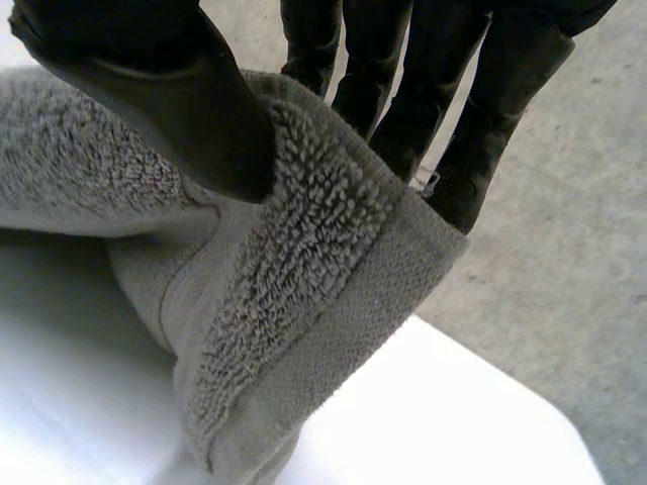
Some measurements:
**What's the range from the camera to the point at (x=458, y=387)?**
Depth: 0.536 m.

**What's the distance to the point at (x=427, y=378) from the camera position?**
It's roughly 0.518 m from the lens.

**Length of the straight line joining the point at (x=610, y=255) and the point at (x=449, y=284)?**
Approximately 0.237 m.

